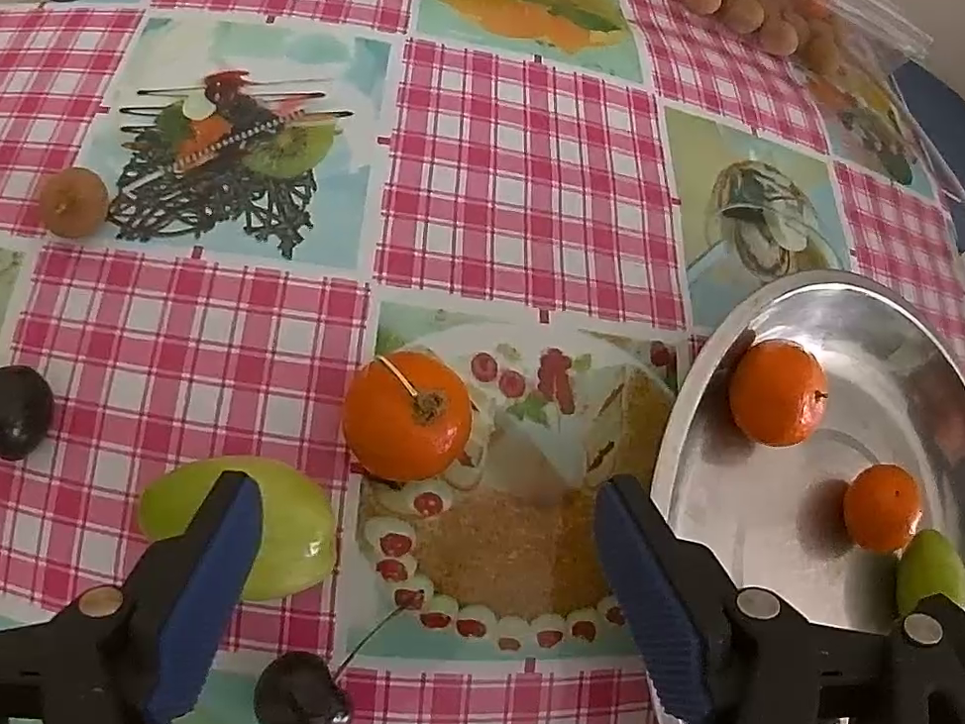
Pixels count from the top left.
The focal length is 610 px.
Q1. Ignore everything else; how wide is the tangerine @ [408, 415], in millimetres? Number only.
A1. 36

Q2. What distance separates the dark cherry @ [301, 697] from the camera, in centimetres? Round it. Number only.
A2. 14

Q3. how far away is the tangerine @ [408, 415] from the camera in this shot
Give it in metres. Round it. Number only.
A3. 0.16

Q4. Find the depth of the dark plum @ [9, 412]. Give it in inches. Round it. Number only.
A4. 6

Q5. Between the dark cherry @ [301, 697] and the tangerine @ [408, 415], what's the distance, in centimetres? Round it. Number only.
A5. 8

